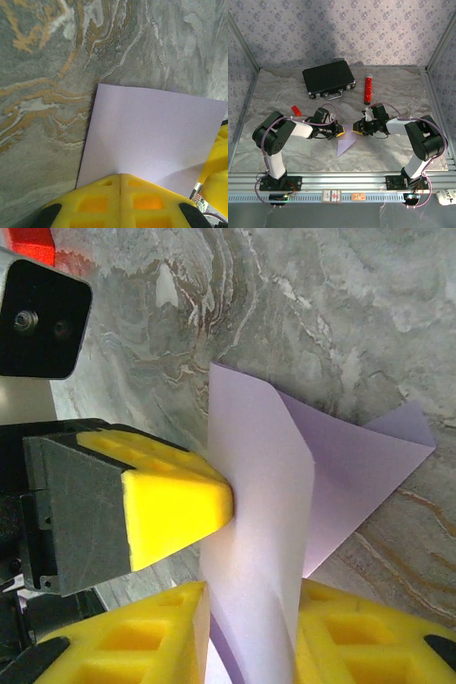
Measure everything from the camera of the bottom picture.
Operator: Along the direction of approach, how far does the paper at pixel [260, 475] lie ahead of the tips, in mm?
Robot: 34 mm
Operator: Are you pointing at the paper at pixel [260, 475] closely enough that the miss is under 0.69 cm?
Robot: no
